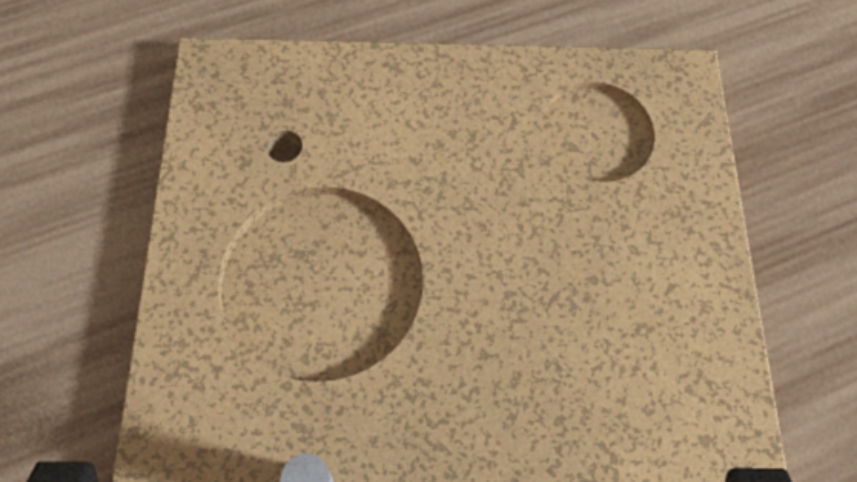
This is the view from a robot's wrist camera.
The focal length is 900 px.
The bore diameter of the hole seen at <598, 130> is 1 inch.
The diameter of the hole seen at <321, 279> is 2 inches.
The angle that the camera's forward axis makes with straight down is 21°.
